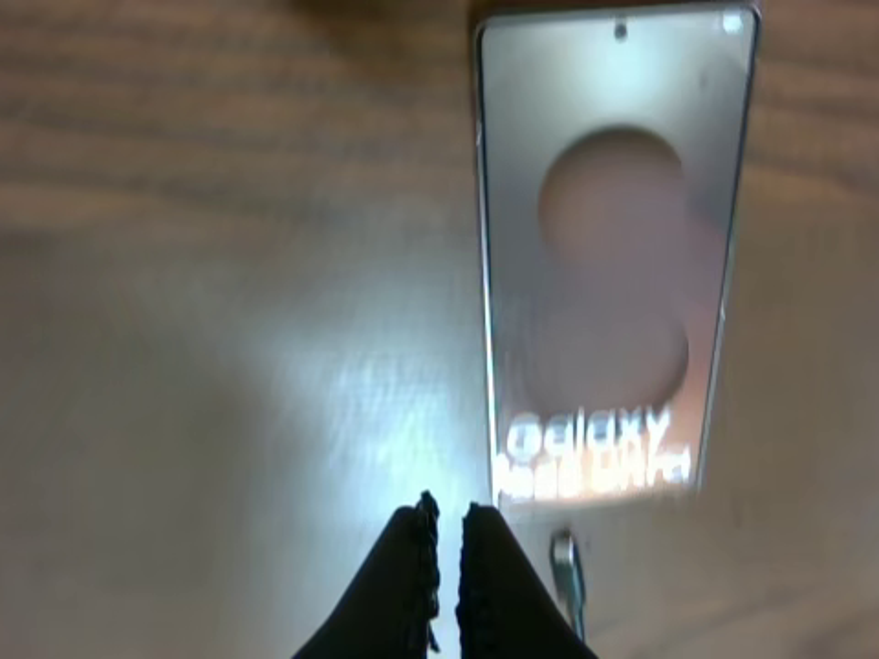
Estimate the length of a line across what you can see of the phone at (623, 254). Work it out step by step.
Actual span ≈ 7.7 cm
Endpoints: (484, 260), (729, 251)
Span in the image = √((729 − 484)² + (260 − 251)²) = 245 px
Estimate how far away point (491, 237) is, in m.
0.17
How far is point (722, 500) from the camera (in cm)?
23.9
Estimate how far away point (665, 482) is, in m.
0.21
